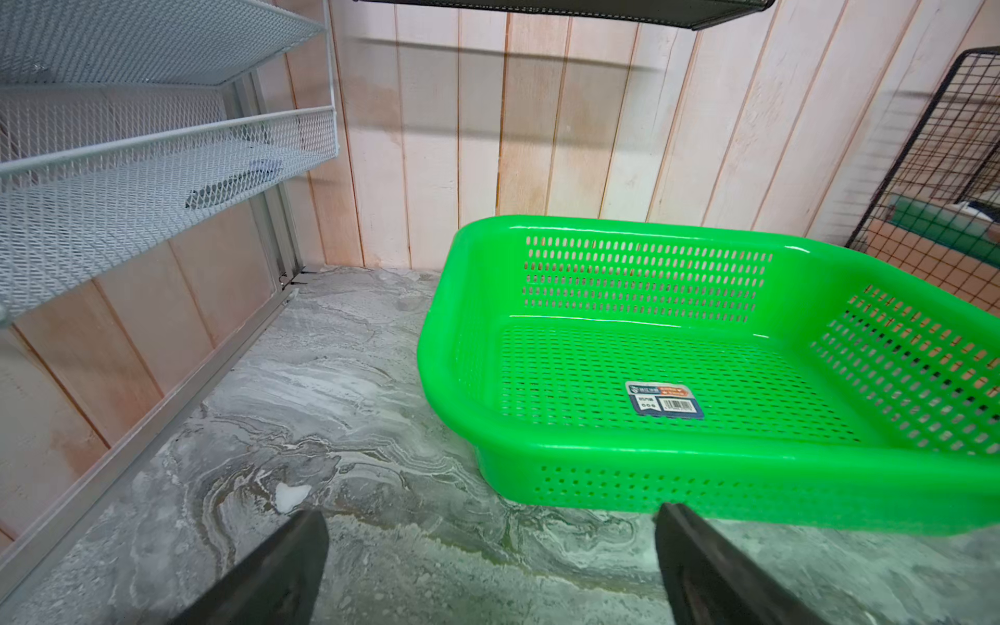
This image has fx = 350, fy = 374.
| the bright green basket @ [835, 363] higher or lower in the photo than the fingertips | Higher |
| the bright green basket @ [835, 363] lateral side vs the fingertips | Right |
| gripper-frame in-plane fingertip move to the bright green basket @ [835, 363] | Right 297 mm and down 81 mm |
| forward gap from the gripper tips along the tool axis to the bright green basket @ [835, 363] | 191 mm |
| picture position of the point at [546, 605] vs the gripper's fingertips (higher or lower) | Lower |
